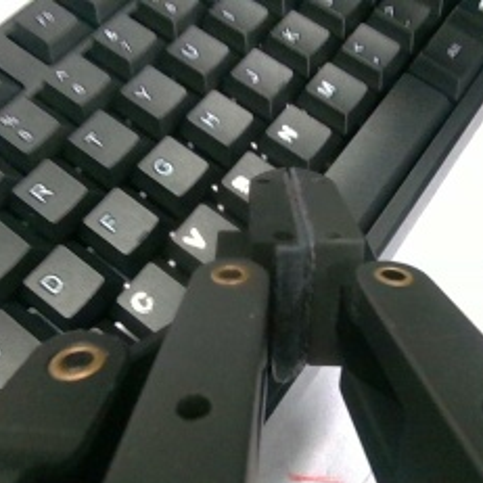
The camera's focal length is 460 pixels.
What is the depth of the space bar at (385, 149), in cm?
12.3
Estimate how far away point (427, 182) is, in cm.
12.4
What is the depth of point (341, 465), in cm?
10.8
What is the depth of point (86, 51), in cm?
13.0
